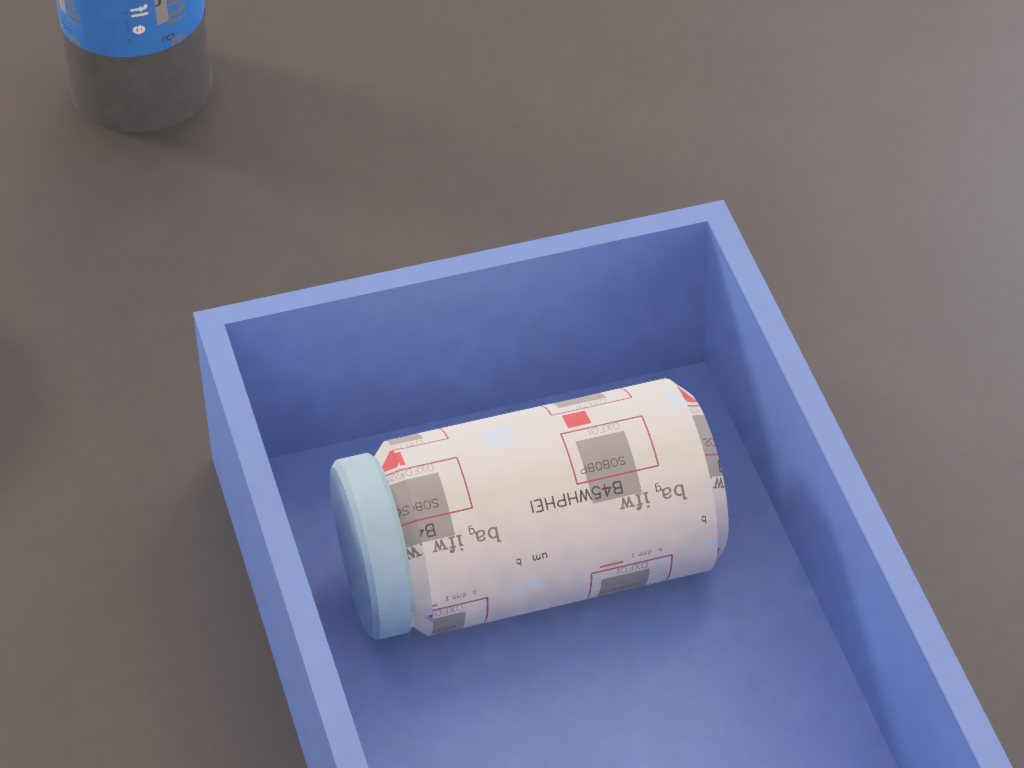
Checking: how far is the jar at x=530, y=510 from my camera right now?
[A] 109.2 cm
[B] 73.2 cm
[C] 49.1 cm
Answer:
A
distance from the jar at x=530, y=510 to the spot at x=861, y=600?
[A] 11.6 cm
[B] 28.7 cm
[C] 7.4 cm
[D] 18.3 cm
Answer:
A
Range to the spot at x=889, y=751?
[A] 60.3 cm
[B] 357.0 cm
[C] 197.3 cm
[D] 109.1 cm
Answer:
D
Please tell me the depth of the spot at x=481, y=254 as seen from the camera.
[A] 116.8 cm
[B] 25.6 cm
[C] 54.7 cm
Answer:
A
Let me know the depth of the spot at x=582, y=277.
[A] 206.2 cm
[B] 67.4 cm
[C] 117.9 cm
Answer:
C
Looking at this photo, what's the depth of the spot at x=535, y=375?
[A] 120.7 cm
[B] 57.6 cm
[C] 530.5 cm
[D] 253.1 cm
Answer:
A
Need the closer of the spot at x=145, y=158 and the spot at x=734, y=663 to the camera.
[A] the spot at x=734, y=663
[B] the spot at x=145, y=158
Answer:
A
